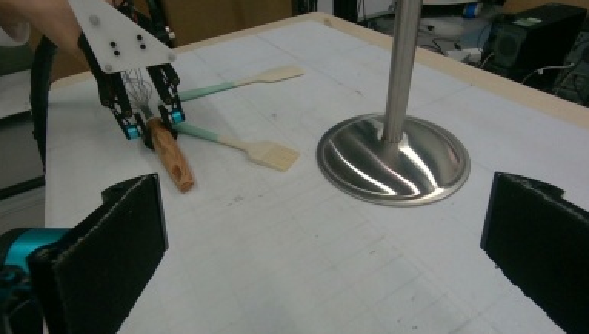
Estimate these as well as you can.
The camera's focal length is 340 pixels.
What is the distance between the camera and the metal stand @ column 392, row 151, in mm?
327 mm.

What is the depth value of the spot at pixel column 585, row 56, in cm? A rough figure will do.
136 cm.

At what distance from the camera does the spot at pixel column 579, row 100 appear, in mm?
1409 mm.

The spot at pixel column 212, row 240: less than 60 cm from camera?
Yep.

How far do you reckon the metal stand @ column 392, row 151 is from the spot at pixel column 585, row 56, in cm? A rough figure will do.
154 cm.

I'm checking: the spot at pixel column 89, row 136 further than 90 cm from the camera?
Nope.

